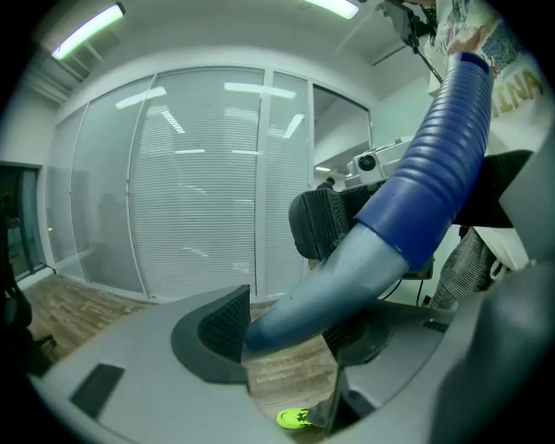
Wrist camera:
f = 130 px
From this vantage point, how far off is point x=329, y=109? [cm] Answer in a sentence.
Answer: The camera is separated from point x=329, y=109 by 268.5 cm.
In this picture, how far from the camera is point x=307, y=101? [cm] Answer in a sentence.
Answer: In camera coordinates, point x=307, y=101 has a depth of 105.8 cm.
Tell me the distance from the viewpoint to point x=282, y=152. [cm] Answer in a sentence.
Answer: From the viewpoint of this photo, point x=282, y=152 is 108.9 cm away.
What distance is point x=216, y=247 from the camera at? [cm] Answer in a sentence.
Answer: From where the picture was taken, point x=216, y=247 is about 105.4 cm away.
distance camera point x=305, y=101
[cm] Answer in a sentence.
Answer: Looking through the camera, point x=305, y=101 is about 105.3 cm away.
